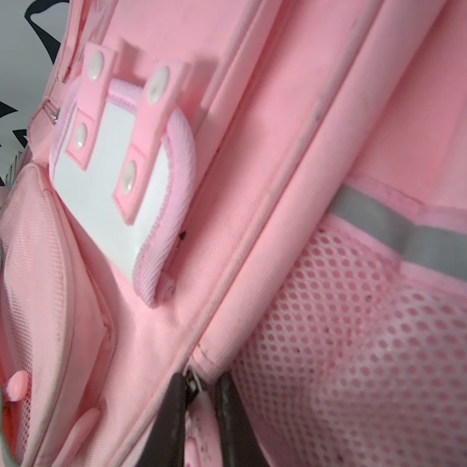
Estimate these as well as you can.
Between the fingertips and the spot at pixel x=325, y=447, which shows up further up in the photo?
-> the fingertips
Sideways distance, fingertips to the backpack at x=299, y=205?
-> 20 millimetres to the right
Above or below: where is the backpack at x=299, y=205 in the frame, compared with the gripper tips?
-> above
